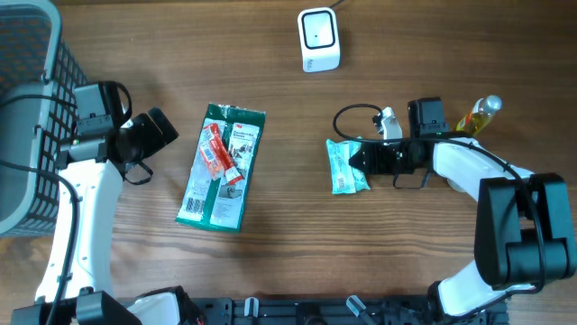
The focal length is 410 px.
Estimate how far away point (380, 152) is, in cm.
81.4
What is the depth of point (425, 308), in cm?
71.5
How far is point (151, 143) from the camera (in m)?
0.714
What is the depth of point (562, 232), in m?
0.463
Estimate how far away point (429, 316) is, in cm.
71.1
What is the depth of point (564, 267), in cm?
46.1
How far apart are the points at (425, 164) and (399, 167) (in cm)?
10.2
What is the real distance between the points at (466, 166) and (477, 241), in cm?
11.4
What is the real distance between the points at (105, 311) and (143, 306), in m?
0.196
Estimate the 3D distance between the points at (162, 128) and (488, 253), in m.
0.547
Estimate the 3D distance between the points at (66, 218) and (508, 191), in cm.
50.3
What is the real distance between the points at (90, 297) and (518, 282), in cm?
46.3
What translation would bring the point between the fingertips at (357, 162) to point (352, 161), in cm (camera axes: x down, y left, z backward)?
-0.2, 1.3, 2.1
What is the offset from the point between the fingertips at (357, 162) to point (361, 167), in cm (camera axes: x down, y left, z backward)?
1.1, -0.1, 5.1
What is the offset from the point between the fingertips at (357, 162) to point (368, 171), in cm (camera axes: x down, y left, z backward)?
1.8, -0.9, 7.7
